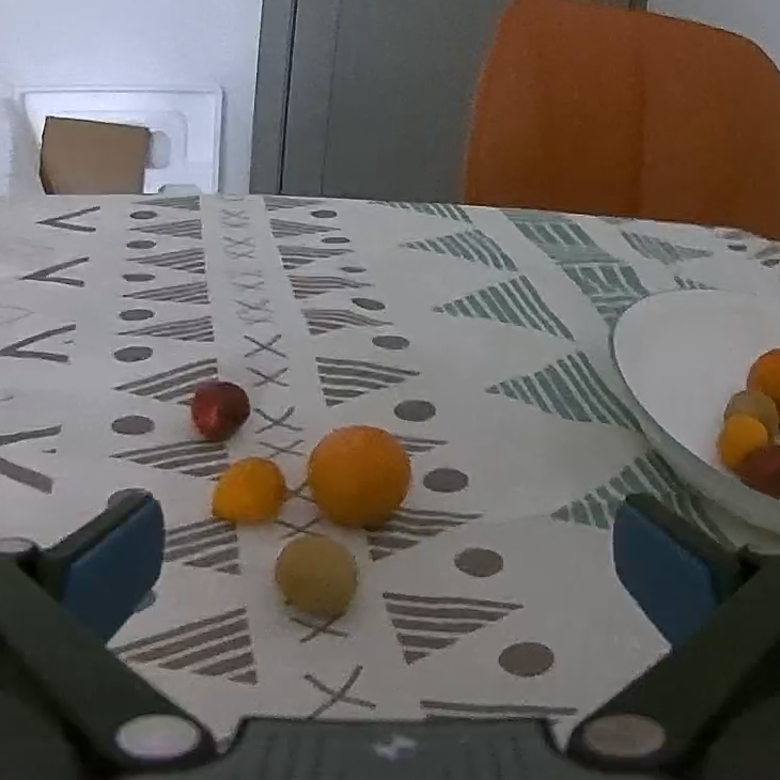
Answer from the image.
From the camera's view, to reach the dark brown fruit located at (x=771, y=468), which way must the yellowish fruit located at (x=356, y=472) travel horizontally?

Right.

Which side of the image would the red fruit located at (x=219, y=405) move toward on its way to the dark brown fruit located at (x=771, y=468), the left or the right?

Right.

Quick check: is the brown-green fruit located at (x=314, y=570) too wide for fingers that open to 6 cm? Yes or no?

No.

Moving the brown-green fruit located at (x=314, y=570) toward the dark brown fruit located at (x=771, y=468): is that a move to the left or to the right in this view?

Right.

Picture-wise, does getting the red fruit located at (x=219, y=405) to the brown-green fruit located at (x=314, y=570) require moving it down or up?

Down.

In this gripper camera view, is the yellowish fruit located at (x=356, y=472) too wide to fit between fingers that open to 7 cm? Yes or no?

No.

